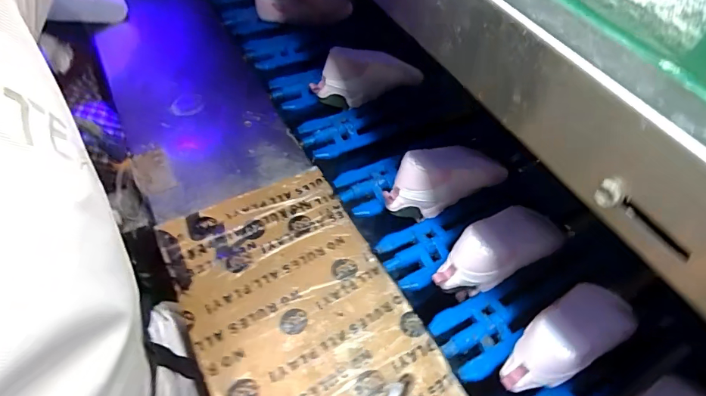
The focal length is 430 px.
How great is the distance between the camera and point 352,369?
0.497 meters

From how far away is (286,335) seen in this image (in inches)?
20.48

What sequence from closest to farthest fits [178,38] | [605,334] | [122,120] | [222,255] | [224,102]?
[605,334]
[222,255]
[122,120]
[224,102]
[178,38]

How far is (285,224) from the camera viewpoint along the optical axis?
2.022 ft

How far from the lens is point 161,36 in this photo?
922 mm

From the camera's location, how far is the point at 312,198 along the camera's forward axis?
646 millimetres

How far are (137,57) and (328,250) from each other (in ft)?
1.923

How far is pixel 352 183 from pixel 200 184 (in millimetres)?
228

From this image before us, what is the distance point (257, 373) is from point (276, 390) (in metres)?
0.029

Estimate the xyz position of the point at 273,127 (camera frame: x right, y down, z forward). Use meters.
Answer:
(-0.135, -0.122, 0.753)

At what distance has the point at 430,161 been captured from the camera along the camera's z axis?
622 millimetres

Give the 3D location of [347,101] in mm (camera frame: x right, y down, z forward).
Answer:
(-9, -180, 806)

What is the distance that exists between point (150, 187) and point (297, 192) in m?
0.210

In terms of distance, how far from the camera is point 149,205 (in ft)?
2.055

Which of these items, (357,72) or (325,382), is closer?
(325,382)

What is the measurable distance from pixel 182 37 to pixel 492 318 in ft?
2.696

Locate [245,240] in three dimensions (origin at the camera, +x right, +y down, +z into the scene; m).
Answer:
(-0.144, 0.058, 0.599)

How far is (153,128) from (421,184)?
0.452 m

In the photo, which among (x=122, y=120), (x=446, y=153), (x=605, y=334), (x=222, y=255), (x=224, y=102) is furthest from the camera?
(x=224, y=102)

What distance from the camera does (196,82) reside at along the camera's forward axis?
85.6 cm

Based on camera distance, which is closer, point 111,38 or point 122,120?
point 122,120

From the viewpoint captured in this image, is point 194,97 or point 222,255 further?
point 194,97

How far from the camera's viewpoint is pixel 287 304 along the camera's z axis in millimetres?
544
